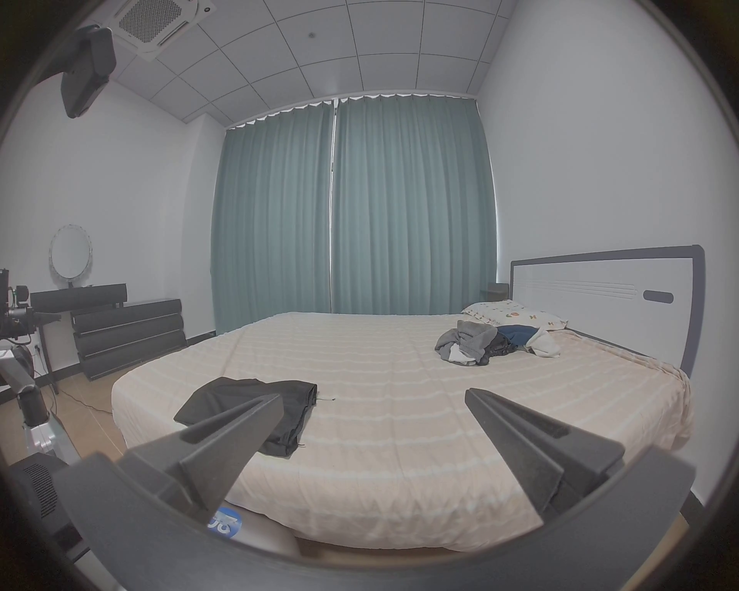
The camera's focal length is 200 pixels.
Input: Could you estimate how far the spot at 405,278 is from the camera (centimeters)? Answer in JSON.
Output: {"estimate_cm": 193.3}
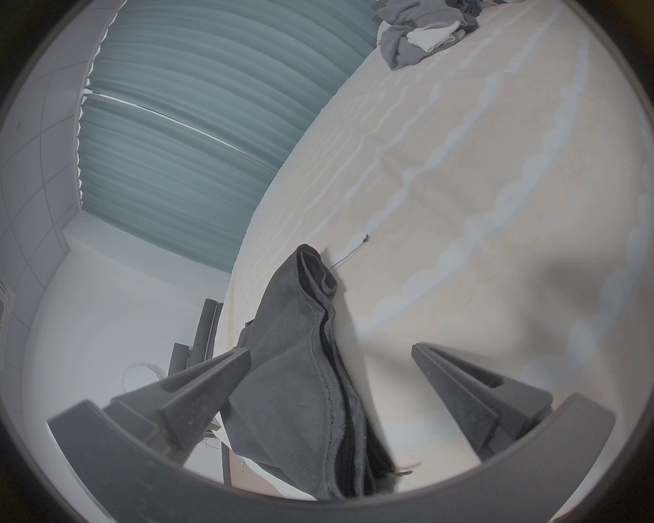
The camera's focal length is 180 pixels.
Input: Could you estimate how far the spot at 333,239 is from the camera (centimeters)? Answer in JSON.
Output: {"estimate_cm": 20.0}
